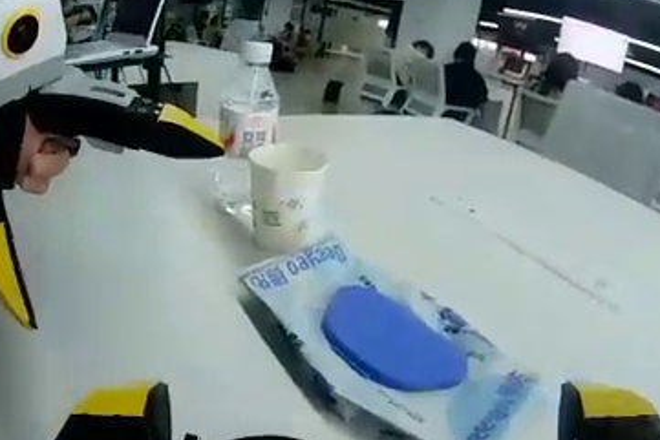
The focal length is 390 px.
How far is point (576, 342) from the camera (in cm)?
29.3
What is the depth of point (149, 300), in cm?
25.5
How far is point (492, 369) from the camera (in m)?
0.239
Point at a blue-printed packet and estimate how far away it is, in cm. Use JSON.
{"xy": [395, 347], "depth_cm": 24.0}
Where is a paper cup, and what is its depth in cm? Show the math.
Location: (286, 196)
Endpoints: (251, 197), (322, 197)
Span in the image = 322 - 251 = 71 px
Physical span ≈ 6.1 cm
Depth = focal length * physical span / span in the image = 390 * 6.1 / 71 = 33.5 cm
